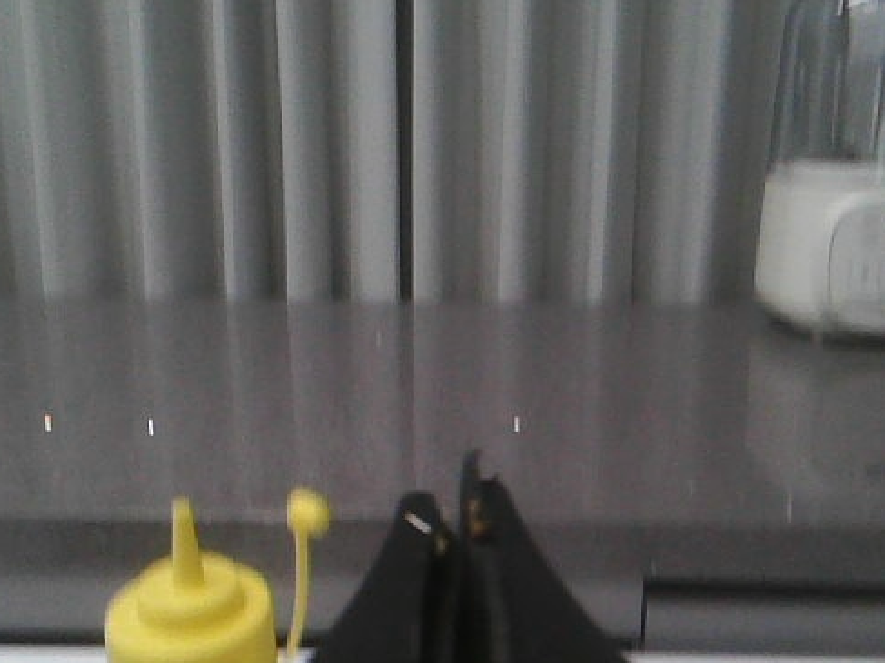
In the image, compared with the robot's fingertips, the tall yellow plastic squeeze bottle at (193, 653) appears lower.
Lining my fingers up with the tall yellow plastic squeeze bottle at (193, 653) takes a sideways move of 9.1 centimeters to the left.
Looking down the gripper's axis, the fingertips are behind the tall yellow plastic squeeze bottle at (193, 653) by 15.7 centimeters.
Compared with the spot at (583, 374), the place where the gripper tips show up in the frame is lower.
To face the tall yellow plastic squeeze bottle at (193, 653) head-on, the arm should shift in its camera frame down.
